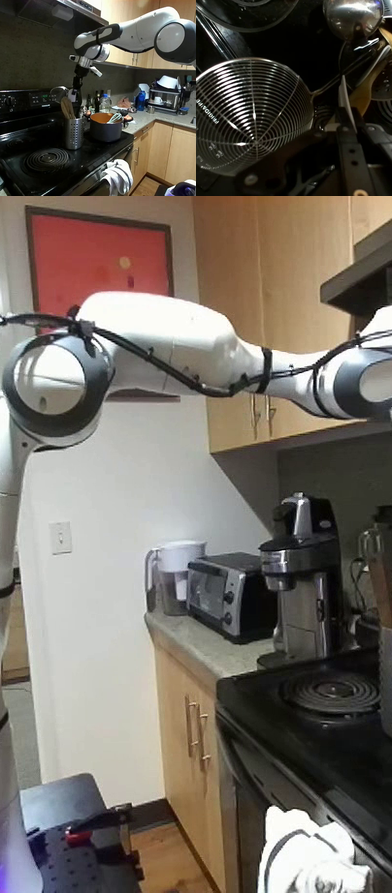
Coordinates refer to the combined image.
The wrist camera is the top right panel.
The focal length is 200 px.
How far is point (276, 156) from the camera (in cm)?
9.9
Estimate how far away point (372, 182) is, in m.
0.076
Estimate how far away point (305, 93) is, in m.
0.250
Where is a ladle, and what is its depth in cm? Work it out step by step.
Location: (353, 19)
Opposite edges: (326, 20), (381, 20)
Span in the image = 381 - 326 = 55 px
Physical span ~ 5.6 cm
Distance from the camera = focal length * physical span / span in the image = 200 * 5.6 / 55 = 20.4 cm
